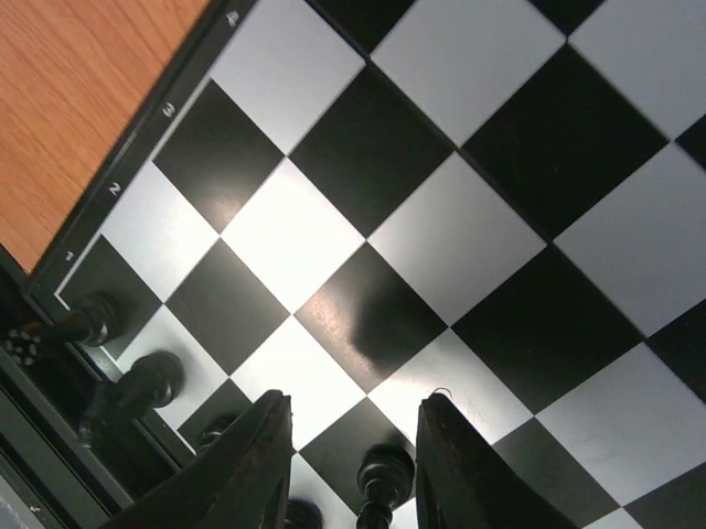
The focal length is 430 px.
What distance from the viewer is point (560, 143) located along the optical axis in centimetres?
9.8

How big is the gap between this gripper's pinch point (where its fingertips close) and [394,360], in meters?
0.027

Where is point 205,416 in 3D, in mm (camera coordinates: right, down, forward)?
(-49, 50, 142)

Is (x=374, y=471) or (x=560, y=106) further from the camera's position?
(x=374, y=471)

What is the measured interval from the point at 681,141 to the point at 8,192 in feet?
0.727

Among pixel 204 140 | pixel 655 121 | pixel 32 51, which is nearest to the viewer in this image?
pixel 655 121

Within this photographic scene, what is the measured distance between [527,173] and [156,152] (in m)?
0.105

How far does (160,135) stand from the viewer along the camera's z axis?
12.7 cm

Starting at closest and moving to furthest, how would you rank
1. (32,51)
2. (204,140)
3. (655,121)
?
(655,121) → (204,140) → (32,51)

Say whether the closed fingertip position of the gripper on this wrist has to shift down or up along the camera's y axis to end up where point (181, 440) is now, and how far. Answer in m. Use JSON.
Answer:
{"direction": "down", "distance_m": 0.027}

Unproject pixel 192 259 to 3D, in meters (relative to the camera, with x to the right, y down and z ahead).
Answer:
(-0.049, -0.001, 0.132)

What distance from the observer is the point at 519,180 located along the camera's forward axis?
4.03 inches

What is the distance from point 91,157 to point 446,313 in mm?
137

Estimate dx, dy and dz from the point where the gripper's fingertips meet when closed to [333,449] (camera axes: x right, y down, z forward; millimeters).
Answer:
(-7, 22, 35)

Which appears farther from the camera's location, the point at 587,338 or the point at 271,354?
the point at 271,354

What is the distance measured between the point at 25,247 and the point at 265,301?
4.59 inches

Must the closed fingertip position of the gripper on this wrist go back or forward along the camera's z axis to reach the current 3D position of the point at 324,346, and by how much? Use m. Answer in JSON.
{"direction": "forward", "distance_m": 0.029}

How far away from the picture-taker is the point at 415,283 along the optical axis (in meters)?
0.114

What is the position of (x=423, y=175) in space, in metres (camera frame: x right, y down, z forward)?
(0.017, -0.022, 0.108)

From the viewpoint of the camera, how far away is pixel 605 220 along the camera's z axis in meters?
0.099

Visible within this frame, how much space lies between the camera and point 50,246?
5.81 inches

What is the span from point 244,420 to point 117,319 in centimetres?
9.2

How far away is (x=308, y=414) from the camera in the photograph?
0.130 metres

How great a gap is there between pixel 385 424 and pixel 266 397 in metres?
0.050

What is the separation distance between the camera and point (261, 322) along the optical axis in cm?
12.9

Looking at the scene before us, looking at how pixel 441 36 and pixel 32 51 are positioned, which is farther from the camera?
pixel 32 51

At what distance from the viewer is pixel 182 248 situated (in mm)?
132
